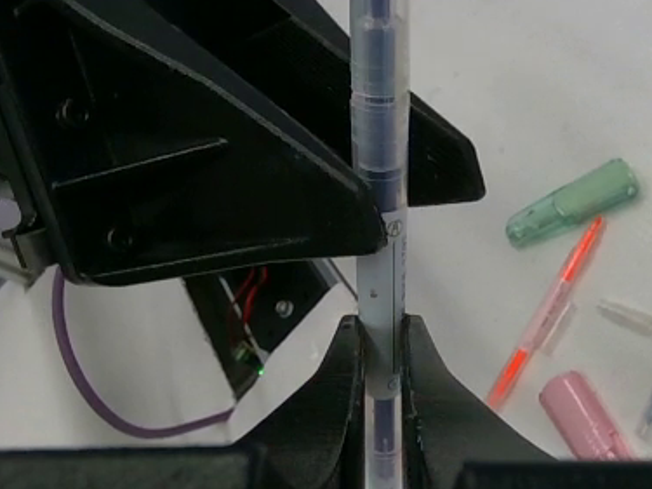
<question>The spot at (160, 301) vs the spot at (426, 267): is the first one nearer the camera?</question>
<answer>No.</answer>
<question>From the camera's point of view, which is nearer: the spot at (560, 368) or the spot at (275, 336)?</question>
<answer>The spot at (560, 368).</answer>
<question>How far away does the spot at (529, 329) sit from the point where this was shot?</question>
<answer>39.4 cm.</answer>
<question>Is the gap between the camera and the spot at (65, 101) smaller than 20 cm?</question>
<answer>Yes.</answer>
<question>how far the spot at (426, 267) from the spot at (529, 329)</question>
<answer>9.6 cm.</answer>
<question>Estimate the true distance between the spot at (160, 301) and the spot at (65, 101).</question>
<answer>50.2 cm.</answer>
